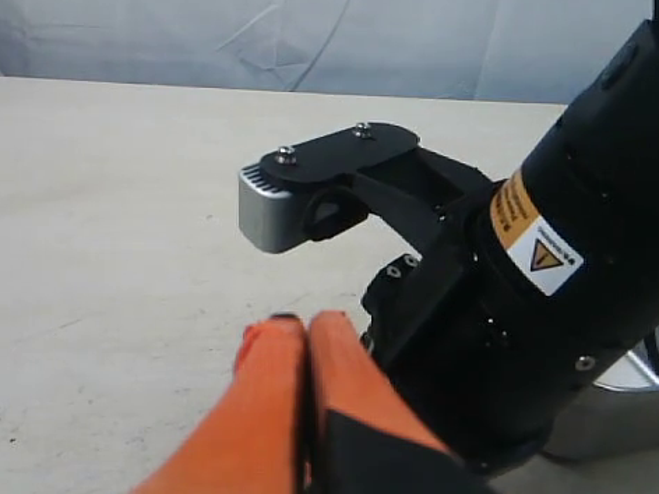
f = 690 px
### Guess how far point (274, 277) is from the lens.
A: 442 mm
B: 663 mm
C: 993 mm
A: 442 mm

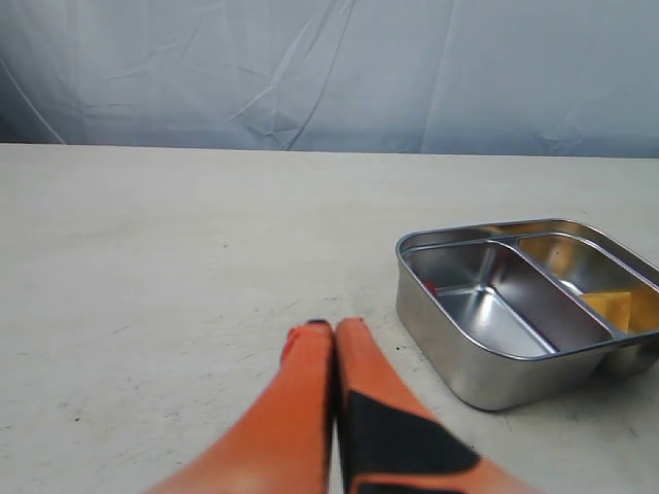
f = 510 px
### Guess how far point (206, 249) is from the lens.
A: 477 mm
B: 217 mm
A: 477 mm

